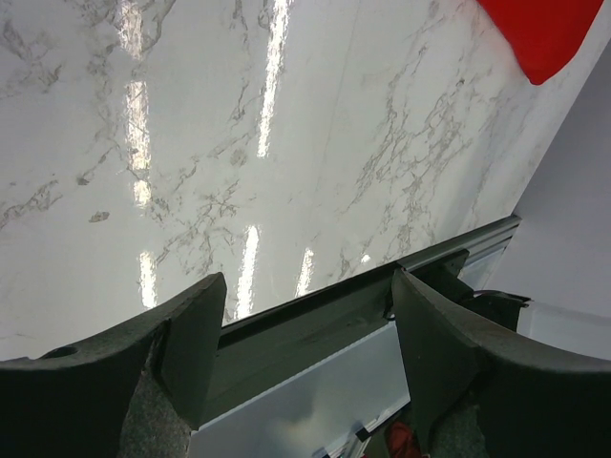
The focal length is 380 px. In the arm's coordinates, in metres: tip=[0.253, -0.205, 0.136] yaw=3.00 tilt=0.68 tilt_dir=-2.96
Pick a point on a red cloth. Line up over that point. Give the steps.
Red cloth: at (546, 31)
Going straight down, the gripper lands at: (180, 158)
Error right in the picture ≈ 0.397 m
Error up in the picture ≈ 0.027 m
Picture right, in the arm's axes = (cos(yaw), sin(yaw)) = (cos(3.00), sin(3.00)) = (-0.990, 0.141)
Picture up, in the arm's axes = (-sin(yaw), cos(yaw)) = (-0.141, -0.990)
Move = error right × picture right + error up × picture up = 0.397 × (-0.990, 0.141) + 0.027 × (-0.141, -0.990) = (-0.397, 0.029) m
New position = tip + move = (0.253, -0.205) + (-0.397, 0.029) = (-0.144, -0.176) m
Distance to move = √((-0.397)² + 0.029²) = 0.398 m
Already lined up (within 0.02 m)? 0.398 ≥ 0.02, so no
